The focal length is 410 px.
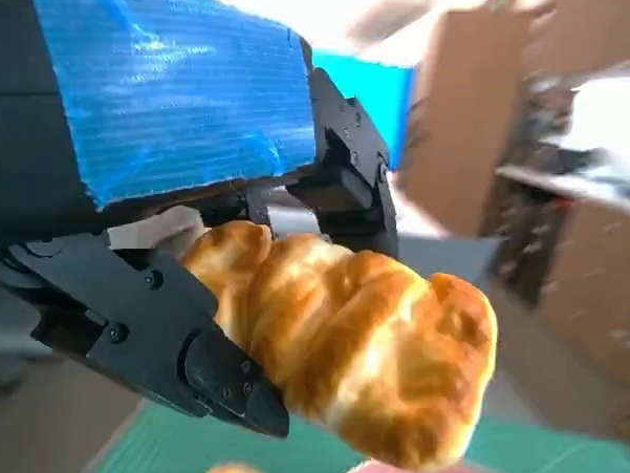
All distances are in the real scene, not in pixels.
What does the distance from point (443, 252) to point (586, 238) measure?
1.470 m

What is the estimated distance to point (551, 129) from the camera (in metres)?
2.309

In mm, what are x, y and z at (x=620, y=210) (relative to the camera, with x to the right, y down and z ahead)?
(1348, -116, 1786)

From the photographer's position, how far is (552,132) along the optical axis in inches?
90.56

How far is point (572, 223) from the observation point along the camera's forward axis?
79.97 inches

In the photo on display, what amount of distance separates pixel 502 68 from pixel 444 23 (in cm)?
43.1

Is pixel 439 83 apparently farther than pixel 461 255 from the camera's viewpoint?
Yes

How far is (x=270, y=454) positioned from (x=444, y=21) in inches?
103.33

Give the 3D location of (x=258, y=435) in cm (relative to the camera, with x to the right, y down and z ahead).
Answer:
(-6.0, 21.0, 42.9)

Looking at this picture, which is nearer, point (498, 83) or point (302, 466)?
point (302, 466)

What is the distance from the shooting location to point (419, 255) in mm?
887

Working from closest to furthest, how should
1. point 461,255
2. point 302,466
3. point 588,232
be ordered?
1. point 302,466
2. point 461,255
3. point 588,232

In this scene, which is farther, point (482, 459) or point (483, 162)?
point (483, 162)

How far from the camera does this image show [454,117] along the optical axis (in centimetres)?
250.5

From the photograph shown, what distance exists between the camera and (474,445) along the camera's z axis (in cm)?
46.6

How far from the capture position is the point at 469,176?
2563mm

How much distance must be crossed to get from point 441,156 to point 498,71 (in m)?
0.574

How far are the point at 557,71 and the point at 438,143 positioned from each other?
734mm

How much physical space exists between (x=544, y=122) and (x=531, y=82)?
25.0 centimetres

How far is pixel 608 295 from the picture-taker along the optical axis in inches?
70.77

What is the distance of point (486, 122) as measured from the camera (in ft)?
8.103

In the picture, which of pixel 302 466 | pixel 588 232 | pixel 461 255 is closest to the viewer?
pixel 302 466

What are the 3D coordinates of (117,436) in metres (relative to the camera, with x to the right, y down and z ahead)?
(-0.192, 0.196, 0.397)
